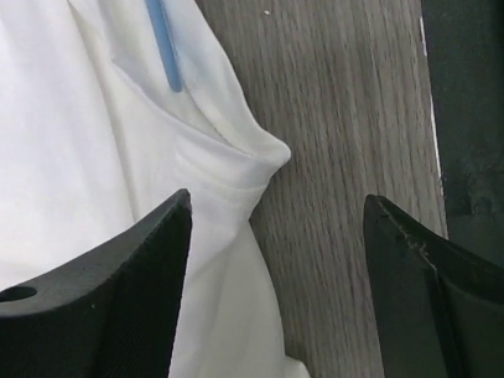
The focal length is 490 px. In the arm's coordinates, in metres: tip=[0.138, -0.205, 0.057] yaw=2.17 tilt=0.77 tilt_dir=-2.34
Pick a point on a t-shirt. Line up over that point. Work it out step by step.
T-shirt: pixel (8, 94)
Going straight down, the gripper lands at: (306, 175)
Error right in the image ≈ -0.118 m
Error up in the image ≈ 0.032 m
Image right, in the arm's axes = (cos(yaw), sin(yaw)) = (cos(2.17), sin(2.17)) = (-0.564, 0.826)
Image up, in the arm's axes = (-sin(yaw), cos(yaw)) = (-0.826, -0.564)
Move = error right × image right + error up × image up = -0.118 × (-0.564, 0.826) + 0.032 × (-0.826, -0.564) = (0.040, -0.116) m
Target = tip + move = (0.138, -0.205) + (0.040, -0.116) = (0.178, -0.321) m
Distance to move = √(0.040² + (-0.116)²) = 0.123 m
Lined up before moving (within 0.02 m)? 0.123 ≥ 0.02, so no
